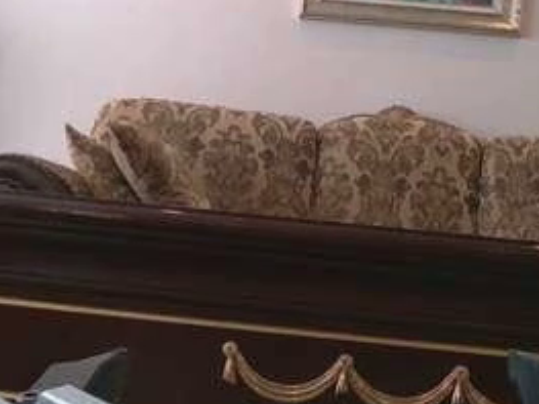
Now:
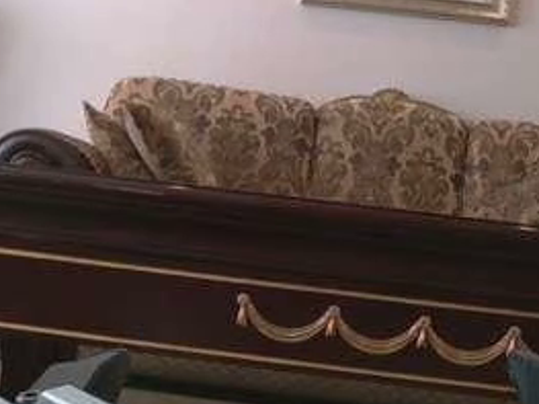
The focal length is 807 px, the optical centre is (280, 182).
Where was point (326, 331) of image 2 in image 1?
[336, 387]
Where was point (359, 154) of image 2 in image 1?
[366, 176]
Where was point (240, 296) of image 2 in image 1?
[227, 345]
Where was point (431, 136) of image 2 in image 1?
[442, 155]
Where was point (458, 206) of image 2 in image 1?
[473, 229]
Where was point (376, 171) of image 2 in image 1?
[384, 193]
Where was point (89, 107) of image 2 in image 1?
[71, 130]
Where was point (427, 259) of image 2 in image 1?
[463, 294]
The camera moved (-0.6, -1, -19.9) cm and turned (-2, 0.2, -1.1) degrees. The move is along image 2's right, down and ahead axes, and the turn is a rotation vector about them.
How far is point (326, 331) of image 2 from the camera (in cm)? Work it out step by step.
Match in image 1: (336, 387)
Lens distortion: small
Without the rotation = (336, 387) rotated by (2, -0.2, 1.1) degrees = (329, 358)
Parallax in y = 358 - 331 = 27 px
Pixels from centre = 358 - 182 = 176 px
Depth = (focal length * move down - pixels from centre * move ahead) / parallax = (807 * (-1) - 176 * (-19.9)) / 27 = (-807 - (-3502.4)) / 27 = 2695.4 / 27 = 99.8 cm
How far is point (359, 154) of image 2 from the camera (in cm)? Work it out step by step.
Match in image 1: (366, 176)
Lens distortion: small
Without the rotation = (366, 176) rotated by (2, -0.2, 1.1) degrees = (364, 149)
Parallax in x = 364 - 359 = 5 px, too small to triangulate
Estimated depth ≈ 279.4 cm
